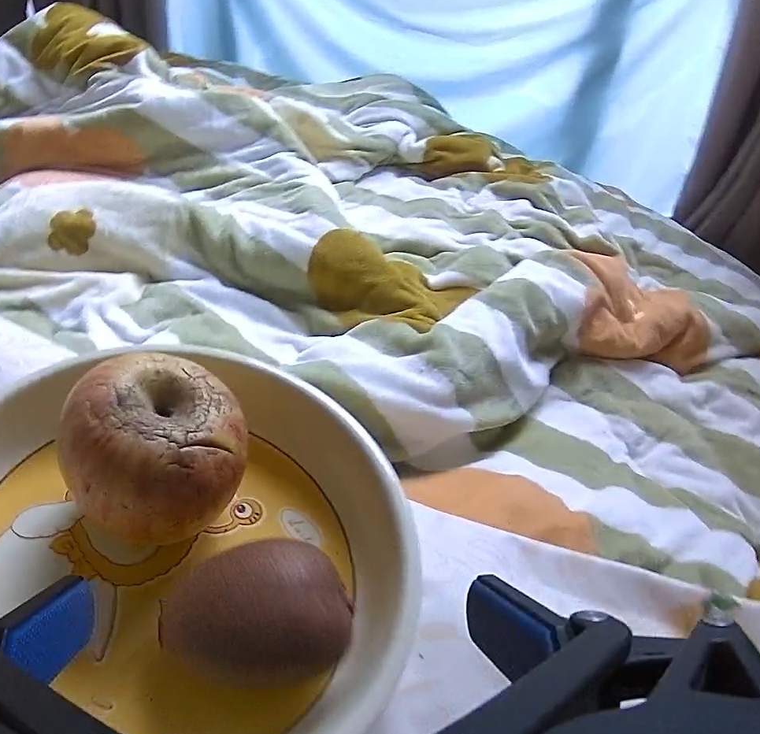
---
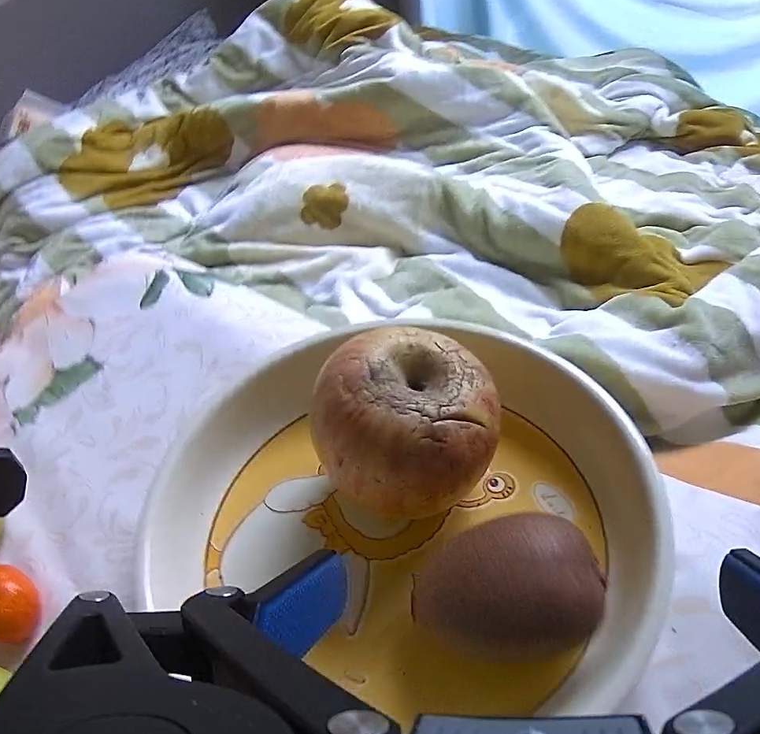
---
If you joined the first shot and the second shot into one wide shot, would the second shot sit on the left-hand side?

Yes

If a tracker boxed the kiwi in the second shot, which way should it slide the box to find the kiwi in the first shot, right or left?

Left

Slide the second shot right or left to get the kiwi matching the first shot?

Left

